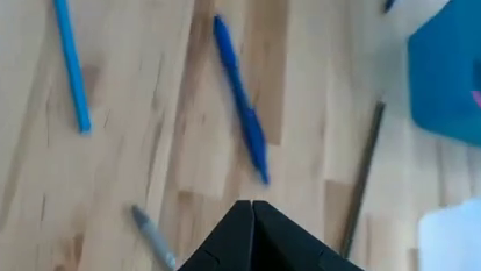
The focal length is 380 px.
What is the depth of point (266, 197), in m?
0.283
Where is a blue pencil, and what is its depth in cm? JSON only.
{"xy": [58, 15], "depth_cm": 25.2}
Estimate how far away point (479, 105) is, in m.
0.307
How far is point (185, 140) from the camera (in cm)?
26.9
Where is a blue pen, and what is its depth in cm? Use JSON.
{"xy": [248, 115], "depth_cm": 28.8}
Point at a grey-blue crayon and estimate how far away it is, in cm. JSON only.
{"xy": [149, 232], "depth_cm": 24.2}
